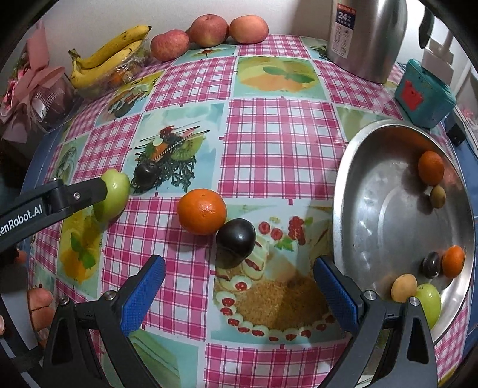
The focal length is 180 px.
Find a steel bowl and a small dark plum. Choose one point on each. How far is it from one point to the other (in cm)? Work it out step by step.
Steel bowl: at (387, 225), depth ≈ 12.7 cm
Small dark plum: at (236, 236), depth ≈ 12.2 cm
Difference in the image plane ≈ 13.9 cm
Depth difference = 12.7 − 12.2 = 0.5 cm
Total distance = √(difference in the image plane² + depth difference²) = √(13.9² + 0.5²) = 13.9 cm
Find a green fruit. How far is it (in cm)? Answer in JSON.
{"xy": [105, 210], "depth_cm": 14.0}
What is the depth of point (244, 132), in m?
0.173
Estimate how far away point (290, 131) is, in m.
0.167
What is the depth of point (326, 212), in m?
0.140
